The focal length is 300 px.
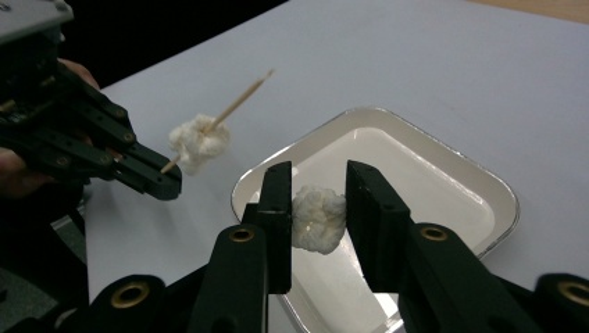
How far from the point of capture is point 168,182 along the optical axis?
199mm

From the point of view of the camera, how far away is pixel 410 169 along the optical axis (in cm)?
22.7

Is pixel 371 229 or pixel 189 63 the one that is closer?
pixel 371 229

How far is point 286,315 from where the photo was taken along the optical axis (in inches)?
7.14

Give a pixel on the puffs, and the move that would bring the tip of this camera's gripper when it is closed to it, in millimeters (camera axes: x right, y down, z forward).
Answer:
(318,219), offset (-1, 8, -21)

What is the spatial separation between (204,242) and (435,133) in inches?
8.03

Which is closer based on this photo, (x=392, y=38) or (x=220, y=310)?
(x=220, y=310)

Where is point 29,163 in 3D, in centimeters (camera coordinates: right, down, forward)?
(-16.0, -0.3, 18.2)

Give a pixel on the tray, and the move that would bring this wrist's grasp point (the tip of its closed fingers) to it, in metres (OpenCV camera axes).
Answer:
[486, 182], offset (0.115, 0.001, 0.079)

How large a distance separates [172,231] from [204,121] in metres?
0.13

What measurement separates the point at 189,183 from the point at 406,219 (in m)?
0.24

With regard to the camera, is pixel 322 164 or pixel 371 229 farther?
pixel 322 164

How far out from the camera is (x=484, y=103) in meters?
0.26

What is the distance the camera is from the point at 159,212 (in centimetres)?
26.3

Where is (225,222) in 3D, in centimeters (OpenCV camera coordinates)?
(-5.3, 4.4, 23.9)

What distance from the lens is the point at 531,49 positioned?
0.942 feet

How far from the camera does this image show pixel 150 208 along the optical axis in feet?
0.88

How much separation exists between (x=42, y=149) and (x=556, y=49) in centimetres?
41.9

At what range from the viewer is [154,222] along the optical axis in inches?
10.11
